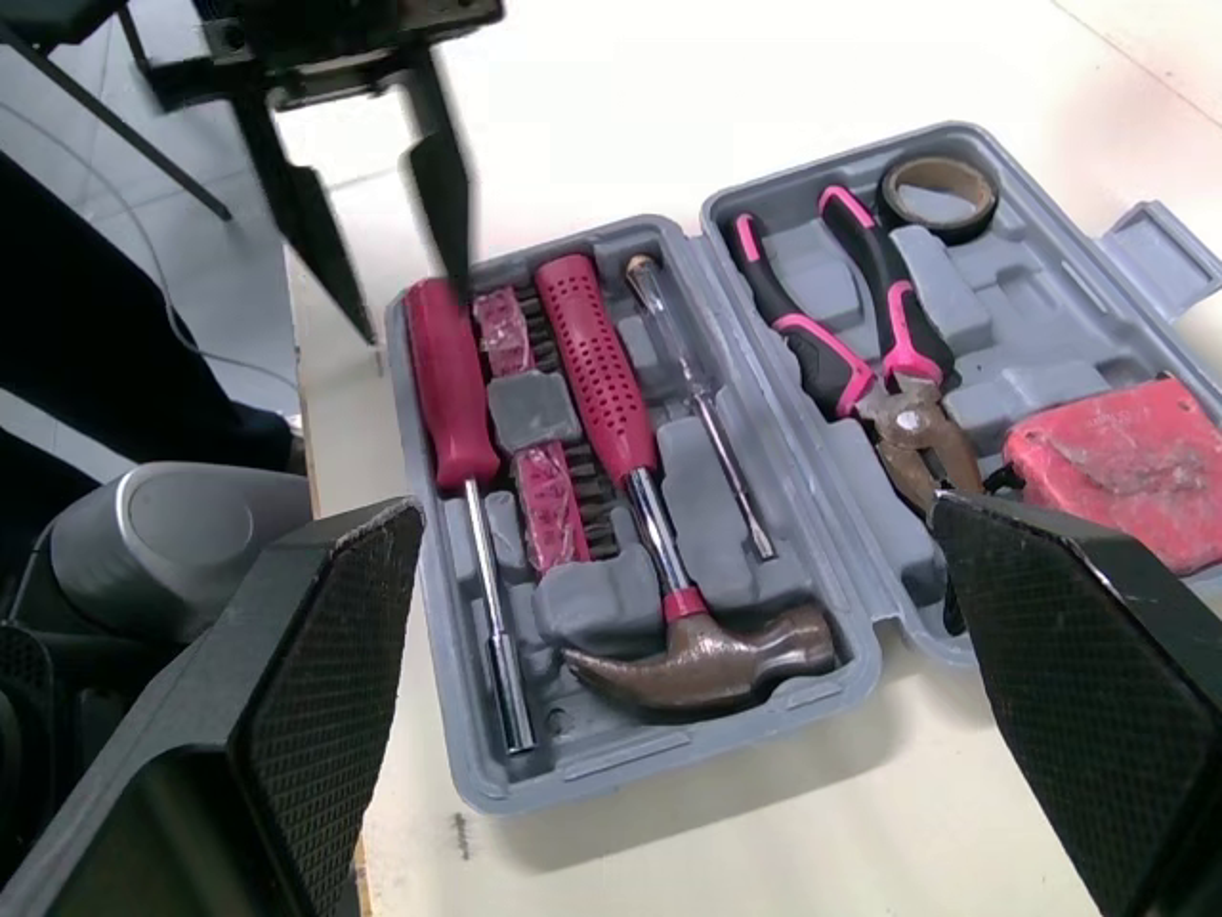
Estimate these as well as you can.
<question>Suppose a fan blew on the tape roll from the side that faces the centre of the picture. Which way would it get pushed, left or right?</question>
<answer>Right</answer>
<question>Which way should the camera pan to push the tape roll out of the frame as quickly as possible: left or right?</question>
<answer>Left</answer>
